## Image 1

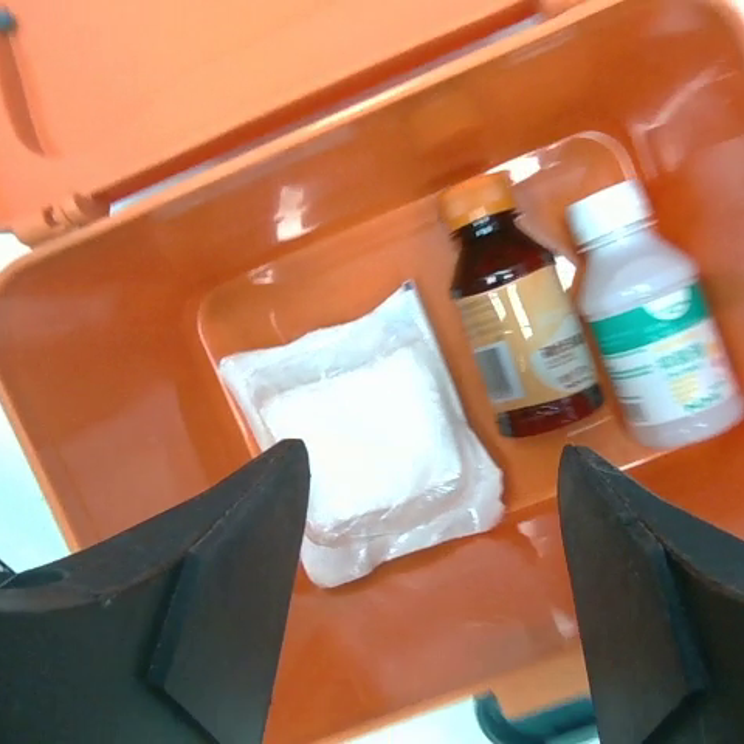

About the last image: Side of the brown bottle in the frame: right.
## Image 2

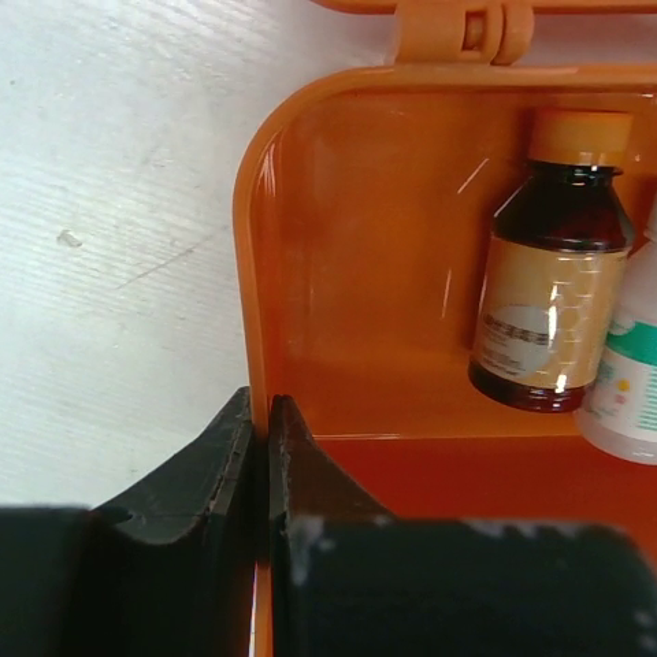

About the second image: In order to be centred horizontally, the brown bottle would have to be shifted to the left.
